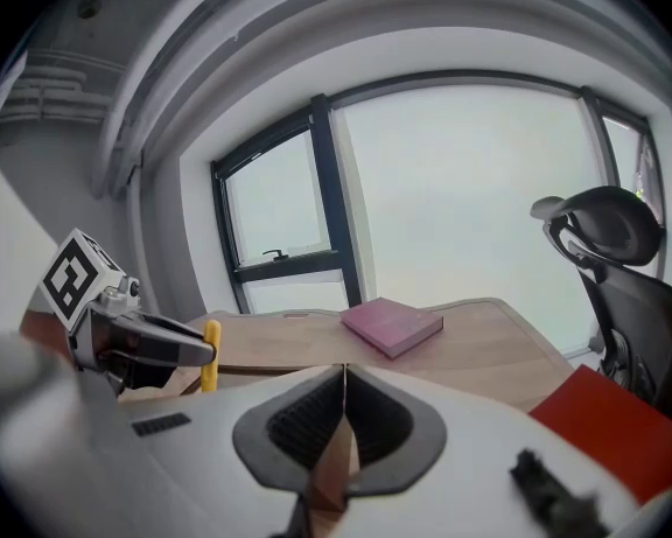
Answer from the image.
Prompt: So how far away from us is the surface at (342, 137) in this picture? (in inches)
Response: 33.0 in.

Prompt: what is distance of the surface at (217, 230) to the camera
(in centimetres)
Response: 115.8 cm.

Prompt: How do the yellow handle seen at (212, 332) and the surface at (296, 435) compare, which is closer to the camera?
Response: The surface at (296, 435).

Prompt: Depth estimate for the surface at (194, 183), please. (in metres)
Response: 0.992 m.

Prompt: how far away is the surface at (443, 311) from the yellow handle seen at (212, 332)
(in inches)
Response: 20.1 in.

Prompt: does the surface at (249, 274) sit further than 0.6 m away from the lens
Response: Yes.

